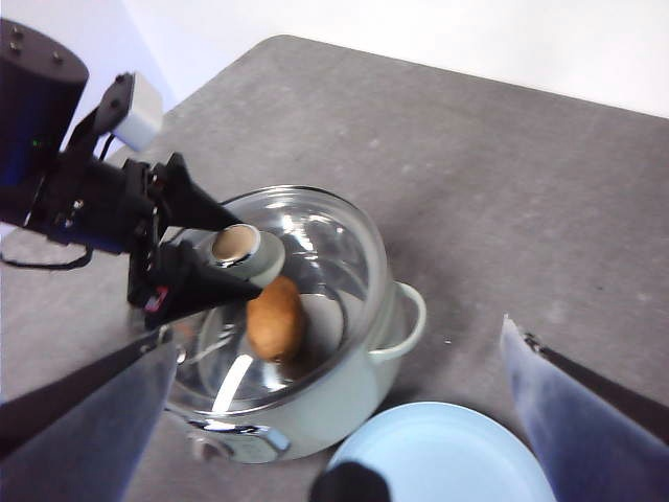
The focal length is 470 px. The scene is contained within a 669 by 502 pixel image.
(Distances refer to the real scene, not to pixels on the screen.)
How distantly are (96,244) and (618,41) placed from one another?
62.6cm

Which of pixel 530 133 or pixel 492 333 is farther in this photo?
pixel 530 133

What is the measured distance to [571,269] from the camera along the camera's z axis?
1.668 feet

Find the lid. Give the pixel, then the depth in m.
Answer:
(323, 245), 0.504 m

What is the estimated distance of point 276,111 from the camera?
2.682ft

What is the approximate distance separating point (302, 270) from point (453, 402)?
0.696ft

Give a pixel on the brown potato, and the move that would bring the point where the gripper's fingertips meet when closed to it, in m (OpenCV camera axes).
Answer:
(275, 319), offset (-0.062, 0.038, 0.297)

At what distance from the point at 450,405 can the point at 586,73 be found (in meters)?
0.490

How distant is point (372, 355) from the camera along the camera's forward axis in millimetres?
378

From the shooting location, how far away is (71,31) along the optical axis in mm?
1242

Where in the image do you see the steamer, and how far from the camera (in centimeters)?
(345, 387), 38.4 centimeters

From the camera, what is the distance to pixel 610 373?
0.437 metres

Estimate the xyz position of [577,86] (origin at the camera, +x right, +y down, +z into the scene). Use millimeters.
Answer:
(326, -227, 659)

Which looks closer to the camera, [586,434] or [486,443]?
[586,434]

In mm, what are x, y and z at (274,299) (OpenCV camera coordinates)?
(-65, 47, 444)

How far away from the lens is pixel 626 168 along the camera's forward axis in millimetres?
571

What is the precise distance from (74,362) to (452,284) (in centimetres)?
46.7

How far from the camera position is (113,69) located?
1361mm

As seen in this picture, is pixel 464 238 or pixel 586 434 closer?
pixel 586 434

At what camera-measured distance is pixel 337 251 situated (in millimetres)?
499
